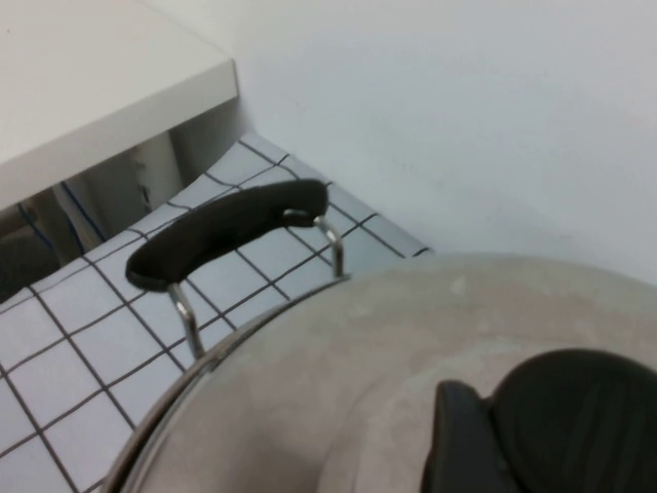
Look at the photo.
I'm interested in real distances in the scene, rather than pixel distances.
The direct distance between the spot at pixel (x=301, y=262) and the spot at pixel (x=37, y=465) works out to 8 in.
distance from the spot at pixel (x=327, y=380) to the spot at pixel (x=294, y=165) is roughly 14 in
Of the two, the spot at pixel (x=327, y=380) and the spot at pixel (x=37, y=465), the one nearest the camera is the spot at pixel (x=327, y=380).
